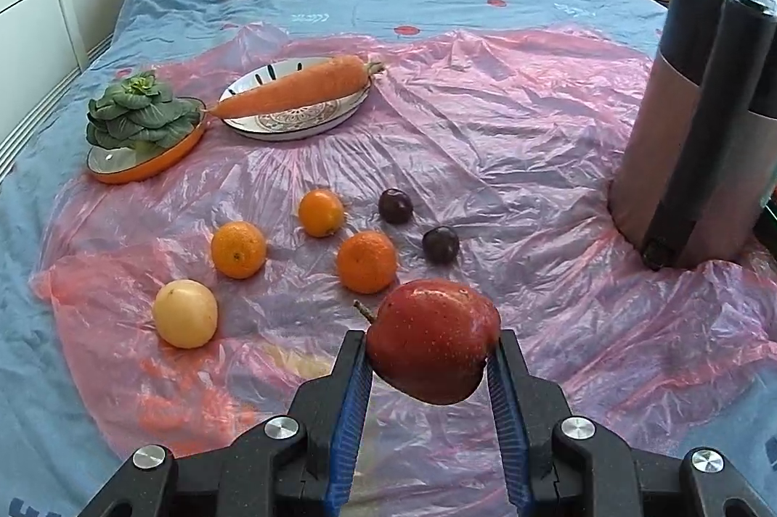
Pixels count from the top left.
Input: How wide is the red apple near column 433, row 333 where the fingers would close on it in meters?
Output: 0.029
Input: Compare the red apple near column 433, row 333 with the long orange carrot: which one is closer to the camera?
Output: red apple
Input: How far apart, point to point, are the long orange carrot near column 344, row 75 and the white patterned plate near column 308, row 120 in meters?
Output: 0.070
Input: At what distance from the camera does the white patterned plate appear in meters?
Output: 0.476
